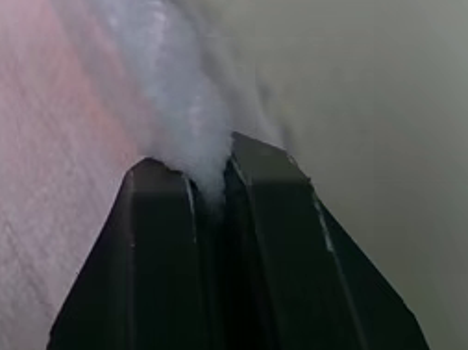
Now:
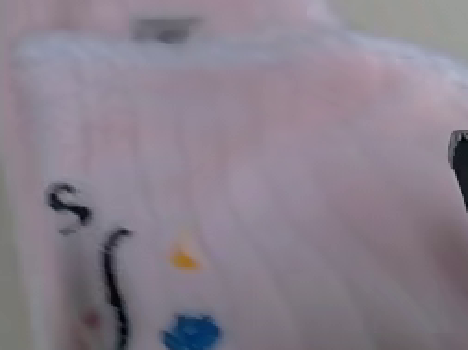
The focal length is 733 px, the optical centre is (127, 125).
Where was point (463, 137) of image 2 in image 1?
on the gripper
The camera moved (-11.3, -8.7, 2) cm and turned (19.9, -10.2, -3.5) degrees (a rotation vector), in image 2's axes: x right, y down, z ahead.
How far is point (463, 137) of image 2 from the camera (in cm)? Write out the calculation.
Same point in image 1: it moves with the camera, so can't triangulate
Estimated depth: about 10.0 cm
